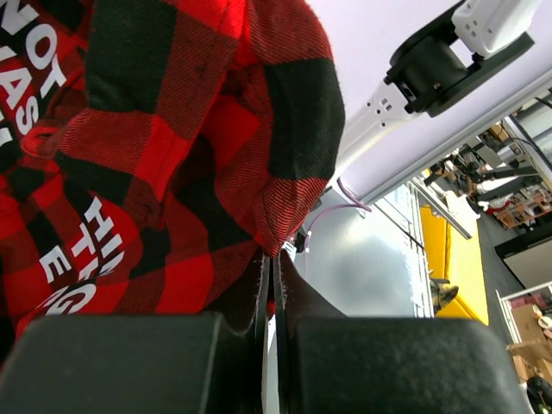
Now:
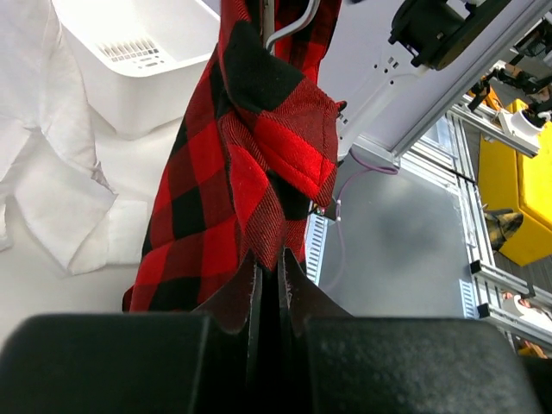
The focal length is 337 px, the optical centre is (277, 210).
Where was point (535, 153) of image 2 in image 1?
[470, 236]
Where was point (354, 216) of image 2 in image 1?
[321, 251]
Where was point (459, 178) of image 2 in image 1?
[411, 241]
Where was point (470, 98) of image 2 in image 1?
[426, 175]
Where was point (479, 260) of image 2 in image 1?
hidden
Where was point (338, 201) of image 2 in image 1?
[309, 232]
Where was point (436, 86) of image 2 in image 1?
[413, 149]
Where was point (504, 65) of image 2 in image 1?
[459, 153]
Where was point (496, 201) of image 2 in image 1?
hidden
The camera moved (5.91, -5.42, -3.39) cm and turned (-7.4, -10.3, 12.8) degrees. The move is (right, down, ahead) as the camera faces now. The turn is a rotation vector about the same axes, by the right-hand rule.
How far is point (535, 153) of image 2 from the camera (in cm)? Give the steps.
In image 1: (470, 236)
Lens distortion: small
Without the rotation = (470, 236) rotated by (7.4, 10.3, -12.8) degrees = (558, 136)
Shift in x = 558 - 535 = 23 px
Pixels from centre = 558 - 277 = 281 px
Depth = (focal length * move right - pixels from centre * move ahead) / shift = (337 * 5.91 - 281 * (-3.39)) / 23 = (1991.67 - (-952.59)) / 23 = 2944.26 / 23 = 128.0 cm
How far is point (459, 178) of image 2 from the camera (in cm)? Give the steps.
In image 1: (411, 241)
Lens distortion: small
Without the rotation = (411, 241) rotated by (7.4, 10.3, -12.8) degrees = (486, 158)
Shift in x = 486 - 459 = 27 px
Pixels from centre = 486 - 277 = 209 px
Depth = (focal length * move right - pixels from centre * move ahead) / shift = (337 * 5.91 - 209 * (-3.39)) / 27 = (1991.67 - (-708.51)) / 27 = 2700.18 / 27 = 100.0 cm
